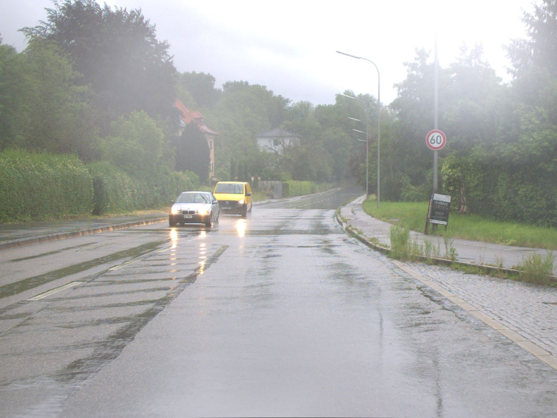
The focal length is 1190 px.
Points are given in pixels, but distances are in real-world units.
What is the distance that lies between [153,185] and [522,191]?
102ft

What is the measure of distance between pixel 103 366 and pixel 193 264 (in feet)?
41.7

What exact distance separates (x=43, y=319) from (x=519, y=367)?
5.41 metres

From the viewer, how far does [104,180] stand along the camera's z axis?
182 ft

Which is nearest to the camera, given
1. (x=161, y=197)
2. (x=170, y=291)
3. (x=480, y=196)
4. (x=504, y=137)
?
(x=170, y=291)

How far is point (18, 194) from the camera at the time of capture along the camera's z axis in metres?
41.7

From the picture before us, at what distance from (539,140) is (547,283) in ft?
58.4

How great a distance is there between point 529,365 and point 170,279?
9.31 m

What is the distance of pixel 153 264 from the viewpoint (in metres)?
22.0

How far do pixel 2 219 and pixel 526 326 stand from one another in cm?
3016

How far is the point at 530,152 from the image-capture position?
124 feet

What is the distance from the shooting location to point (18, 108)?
50702mm

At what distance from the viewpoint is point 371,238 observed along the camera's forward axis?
34038 mm

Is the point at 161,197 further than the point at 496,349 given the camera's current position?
Yes

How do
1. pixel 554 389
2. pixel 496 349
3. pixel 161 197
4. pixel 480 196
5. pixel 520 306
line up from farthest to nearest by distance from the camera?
1. pixel 161 197
2. pixel 480 196
3. pixel 520 306
4. pixel 496 349
5. pixel 554 389

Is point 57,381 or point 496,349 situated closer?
point 57,381

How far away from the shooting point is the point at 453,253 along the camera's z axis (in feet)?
79.6

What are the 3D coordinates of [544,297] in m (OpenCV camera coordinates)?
(3.77, 1.25, 16.89)

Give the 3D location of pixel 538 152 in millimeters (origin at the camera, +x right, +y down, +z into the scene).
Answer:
(8110, -1758, 37146)

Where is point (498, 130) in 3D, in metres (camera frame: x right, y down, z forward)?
(7.86, -2.80, 42.49)

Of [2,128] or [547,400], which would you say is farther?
[2,128]

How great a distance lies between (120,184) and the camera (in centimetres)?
5647

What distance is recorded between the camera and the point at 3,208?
40479 millimetres
